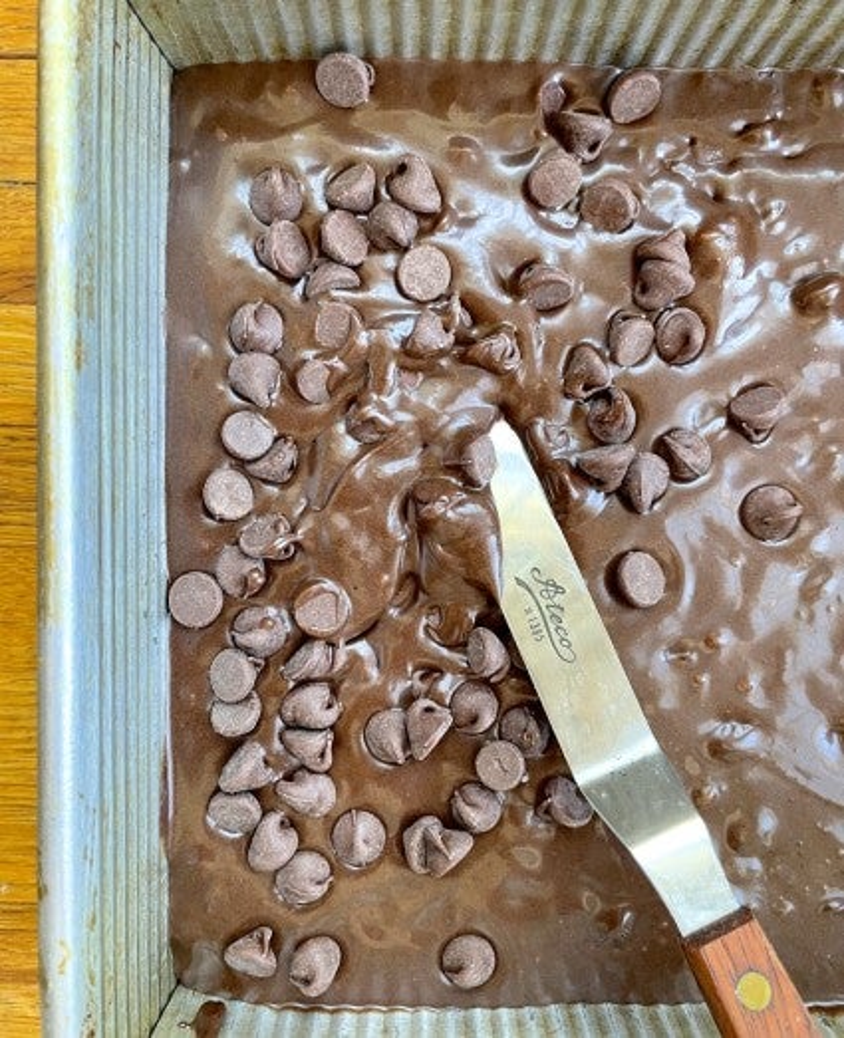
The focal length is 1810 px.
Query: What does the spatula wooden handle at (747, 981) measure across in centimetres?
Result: 1.6 centimeters.
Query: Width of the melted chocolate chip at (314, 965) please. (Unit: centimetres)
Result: 1.0 centimeters.
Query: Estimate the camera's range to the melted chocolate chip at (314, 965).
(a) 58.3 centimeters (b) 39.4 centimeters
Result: (b)
